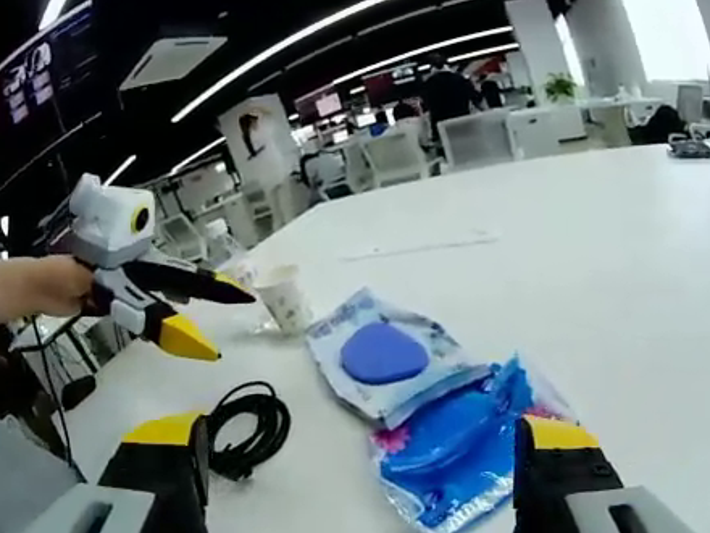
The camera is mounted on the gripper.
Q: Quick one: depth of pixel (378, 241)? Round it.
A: About 2 ft
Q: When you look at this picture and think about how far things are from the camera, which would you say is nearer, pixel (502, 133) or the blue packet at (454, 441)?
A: The blue packet at (454, 441)
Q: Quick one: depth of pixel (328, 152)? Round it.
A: About 11 ft
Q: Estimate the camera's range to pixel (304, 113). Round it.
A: About 12 ft
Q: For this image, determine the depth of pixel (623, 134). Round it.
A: About 8 ft
